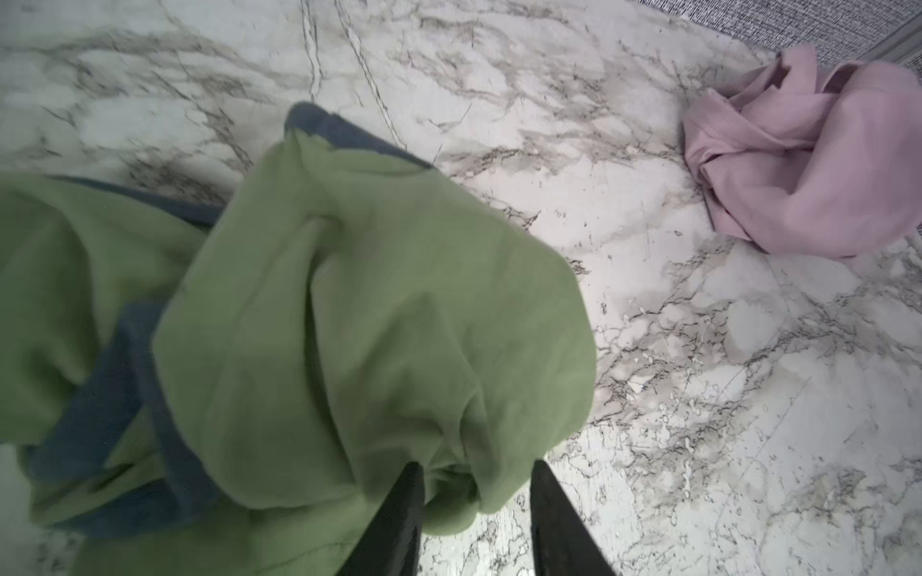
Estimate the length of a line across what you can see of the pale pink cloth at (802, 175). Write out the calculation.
Actual size ≈ 18.0 cm
Edges: (802, 45), (802, 253)
Size in pixels = 253 − 45 = 208 px
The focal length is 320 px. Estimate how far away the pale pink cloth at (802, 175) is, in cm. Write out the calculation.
Depth = focal length × actual size ÷ size in pixels = 320 × 18.0 ÷ 208 = 27.7 cm
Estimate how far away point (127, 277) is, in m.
0.095
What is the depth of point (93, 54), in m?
0.183
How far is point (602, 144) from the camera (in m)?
0.292
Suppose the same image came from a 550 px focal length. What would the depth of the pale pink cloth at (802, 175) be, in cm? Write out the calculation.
Depth = focal length × actual size ÷ size in pixels = 550 × 18.0 ÷ 208 = 47.6 cm
